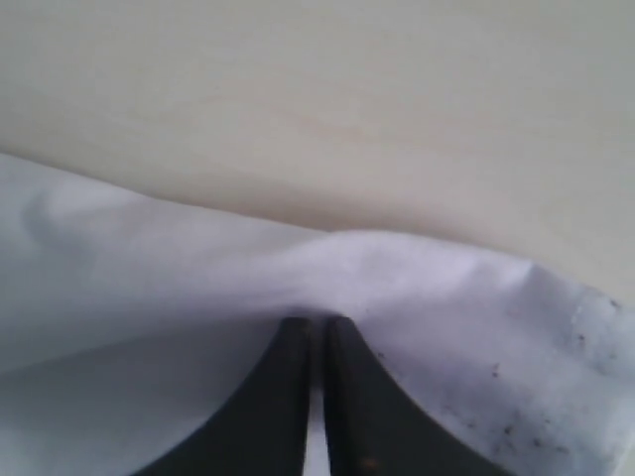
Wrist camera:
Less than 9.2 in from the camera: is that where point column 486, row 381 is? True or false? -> true
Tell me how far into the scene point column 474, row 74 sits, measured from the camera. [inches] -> 5.0 in
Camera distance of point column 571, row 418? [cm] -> 11.4 cm
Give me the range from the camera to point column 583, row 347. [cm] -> 11.6 cm
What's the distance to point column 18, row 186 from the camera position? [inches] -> 4.7 in
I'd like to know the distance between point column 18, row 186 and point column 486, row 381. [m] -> 0.122 m
